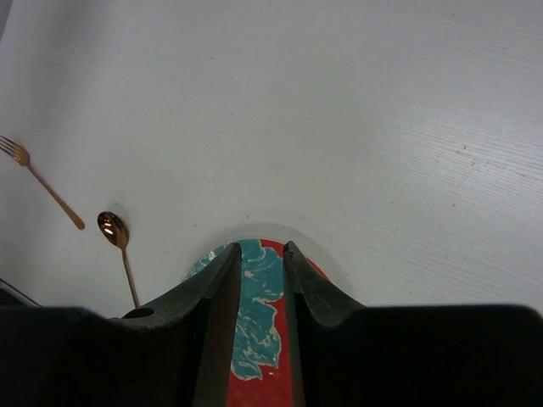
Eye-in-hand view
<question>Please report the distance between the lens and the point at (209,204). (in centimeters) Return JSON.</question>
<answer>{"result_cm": 42.0}</answer>
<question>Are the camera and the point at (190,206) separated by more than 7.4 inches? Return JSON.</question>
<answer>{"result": true}</answer>
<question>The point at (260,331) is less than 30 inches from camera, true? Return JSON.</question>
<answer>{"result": true}</answer>
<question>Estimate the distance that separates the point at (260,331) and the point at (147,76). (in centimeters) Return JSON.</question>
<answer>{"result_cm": 36.6}</answer>
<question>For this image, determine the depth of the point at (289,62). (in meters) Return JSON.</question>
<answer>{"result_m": 0.392}</answer>
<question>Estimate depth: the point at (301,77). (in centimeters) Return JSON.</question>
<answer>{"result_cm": 38.7}</answer>
